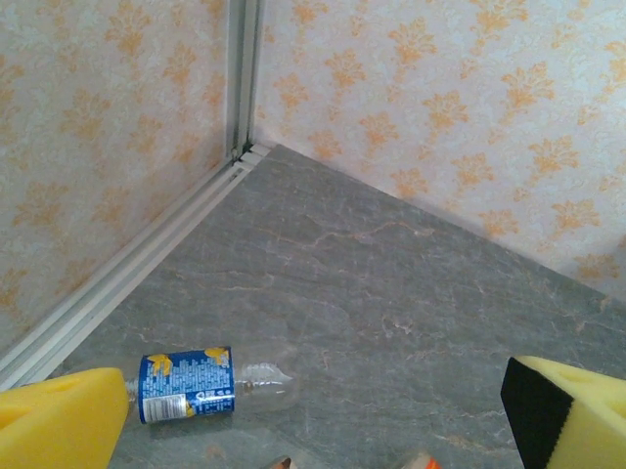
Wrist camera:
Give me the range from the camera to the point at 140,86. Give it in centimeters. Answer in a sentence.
From where the picture was taken, the point at 140,86 is about 41.8 cm away.

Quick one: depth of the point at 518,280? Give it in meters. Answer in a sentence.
In this image, the depth of the point at 518,280 is roughly 0.543 m.

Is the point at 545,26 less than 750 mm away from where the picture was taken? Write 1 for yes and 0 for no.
1

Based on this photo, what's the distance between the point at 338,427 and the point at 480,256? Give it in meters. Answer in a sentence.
The actual distance between the point at 338,427 and the point at 480,256 is close to 0.330 m.

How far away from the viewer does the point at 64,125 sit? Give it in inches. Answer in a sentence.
The point at 64,125 has a depth from the camera of 13.9 in.

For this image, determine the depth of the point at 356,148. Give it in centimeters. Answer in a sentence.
Seen from the camera, the point at 356,148 lies at a depth of 58.7 cm.

